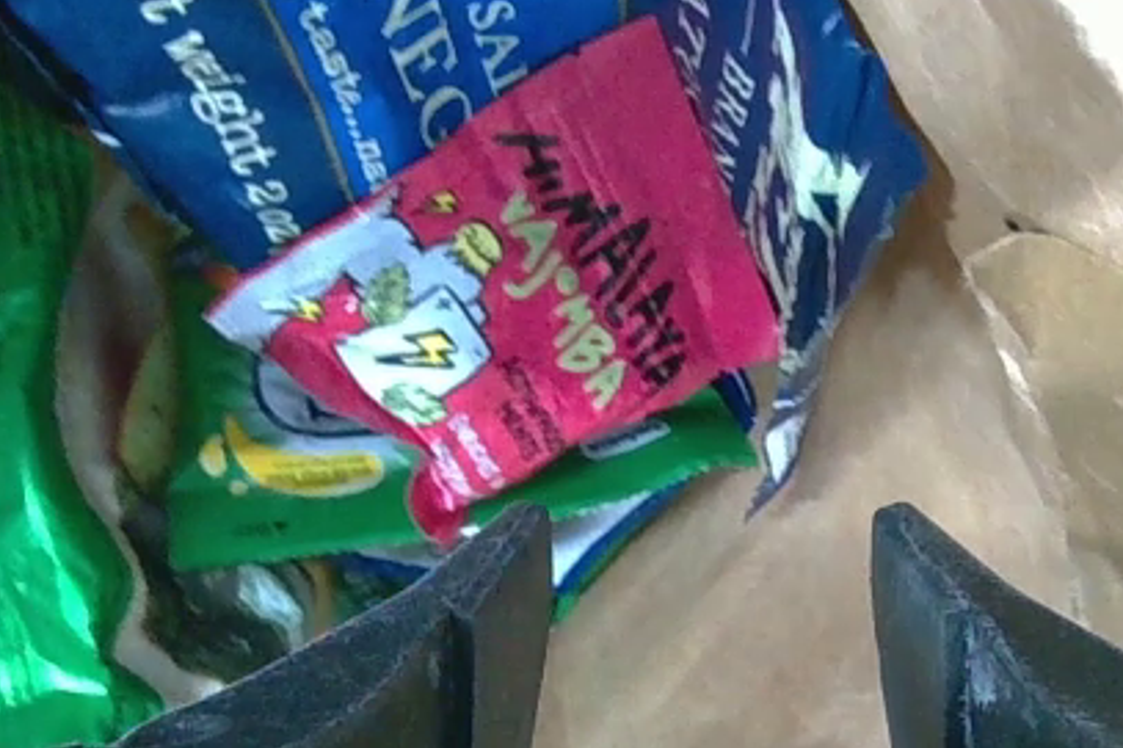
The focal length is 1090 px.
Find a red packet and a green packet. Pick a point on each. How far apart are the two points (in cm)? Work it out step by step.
Red packet: pixel (550, 277), depth ≈ 22.8 cm
Green packet: pixel (280, 481), depth ≈ 24.0 cm
Offset in the image plane ≈ 7.6 cm
Depth offset = 24.0 − 22.8 = 1.2 cm
Straight-line distance = √(offset in the image plane² + depth offset²) = √(7.6² + 1.2²) = 7.7 cm
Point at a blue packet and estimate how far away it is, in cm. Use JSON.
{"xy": [815, 150], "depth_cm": 15.4}
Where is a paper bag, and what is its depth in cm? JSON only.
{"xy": [691, 743], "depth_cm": 24.5}
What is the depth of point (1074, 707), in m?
0.08
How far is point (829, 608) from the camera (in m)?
0.24
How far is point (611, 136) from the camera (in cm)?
22.5
